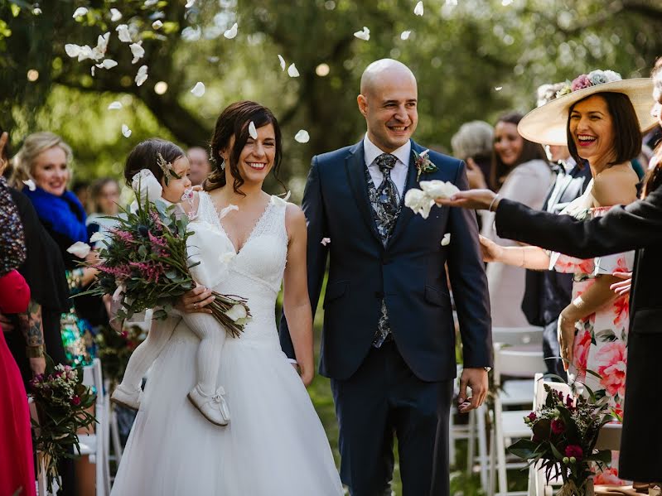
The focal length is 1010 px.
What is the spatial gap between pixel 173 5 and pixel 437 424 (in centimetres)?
631

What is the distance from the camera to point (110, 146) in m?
18.6

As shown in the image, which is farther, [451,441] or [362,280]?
[451,441]

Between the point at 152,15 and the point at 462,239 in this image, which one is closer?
the point at 462,239

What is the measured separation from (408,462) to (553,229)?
1.47 metres

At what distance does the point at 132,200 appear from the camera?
14.0 feet

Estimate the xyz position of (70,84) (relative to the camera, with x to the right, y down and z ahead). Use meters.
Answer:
(-2.98, -1.87, 11.54)

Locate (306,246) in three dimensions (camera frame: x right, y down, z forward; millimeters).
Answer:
(-109, -8, 4597)

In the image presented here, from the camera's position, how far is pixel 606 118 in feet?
16.0

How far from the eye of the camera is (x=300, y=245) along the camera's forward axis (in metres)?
4.44

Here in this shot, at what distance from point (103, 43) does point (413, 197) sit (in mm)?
2059

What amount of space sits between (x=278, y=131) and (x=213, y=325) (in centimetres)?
91

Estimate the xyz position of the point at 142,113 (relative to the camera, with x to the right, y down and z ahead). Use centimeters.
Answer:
(-308, -220, 1646)

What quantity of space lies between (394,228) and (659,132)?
135 inches

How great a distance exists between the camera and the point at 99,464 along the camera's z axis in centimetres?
523

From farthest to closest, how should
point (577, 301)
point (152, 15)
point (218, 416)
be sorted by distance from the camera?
point (152, 15) → point (577, 301) → point (218, 416)

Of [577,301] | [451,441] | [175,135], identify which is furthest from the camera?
[175,135]

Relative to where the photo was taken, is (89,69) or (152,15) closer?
(152,15)

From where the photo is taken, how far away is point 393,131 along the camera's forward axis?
15.1ft

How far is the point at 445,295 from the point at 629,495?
1.16 meters

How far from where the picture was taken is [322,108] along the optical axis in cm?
1459

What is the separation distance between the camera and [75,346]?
6255mm

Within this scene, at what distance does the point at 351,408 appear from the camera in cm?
460
